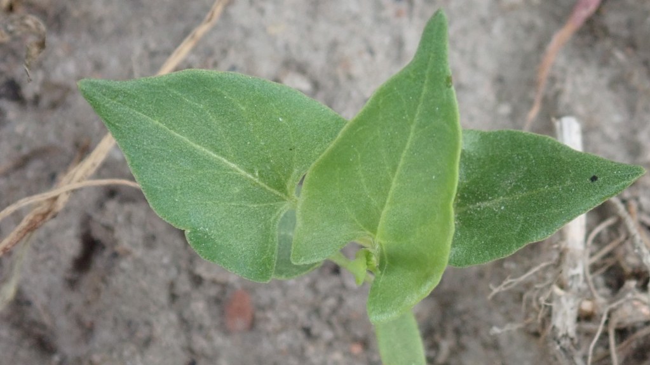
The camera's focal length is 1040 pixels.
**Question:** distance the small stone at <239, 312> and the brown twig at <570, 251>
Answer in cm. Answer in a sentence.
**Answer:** The brown twig at <570, 251> lies at a distance from the small stone at <239, 312> of about 4.2cm.

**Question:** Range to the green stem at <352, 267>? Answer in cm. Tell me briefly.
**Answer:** The green stem at <352, 267> sits 11.4cm from the camera.

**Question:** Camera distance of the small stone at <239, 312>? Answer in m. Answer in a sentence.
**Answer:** The z-distance from the camera to the small stone at <239, 312> is 0.132m.

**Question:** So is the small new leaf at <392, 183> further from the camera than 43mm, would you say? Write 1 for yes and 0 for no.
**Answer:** 1

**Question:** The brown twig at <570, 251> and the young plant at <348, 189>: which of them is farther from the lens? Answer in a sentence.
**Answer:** Of the two, the brown twig at <570, 251> and the young plant at <348, 189>, the farther is the brown twig.

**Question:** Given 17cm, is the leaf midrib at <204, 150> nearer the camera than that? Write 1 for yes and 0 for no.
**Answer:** 1

